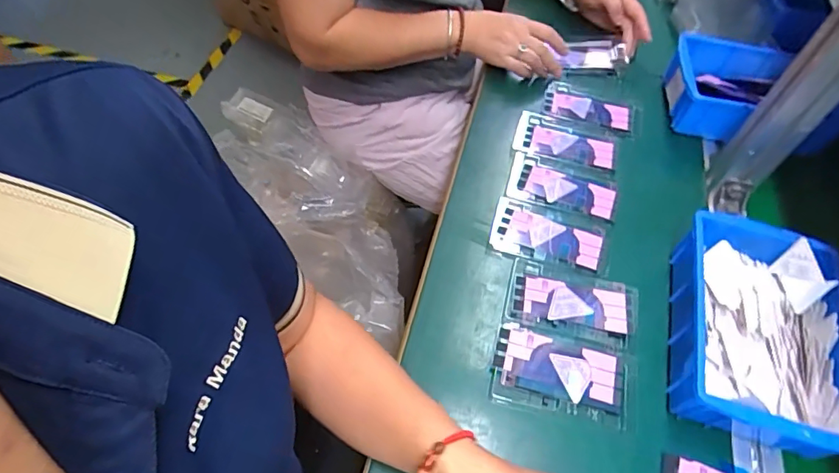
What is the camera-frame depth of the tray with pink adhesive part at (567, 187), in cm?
56.5
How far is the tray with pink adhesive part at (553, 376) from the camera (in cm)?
44.1
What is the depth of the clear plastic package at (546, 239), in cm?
52.6
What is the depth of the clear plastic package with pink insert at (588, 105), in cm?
64.4
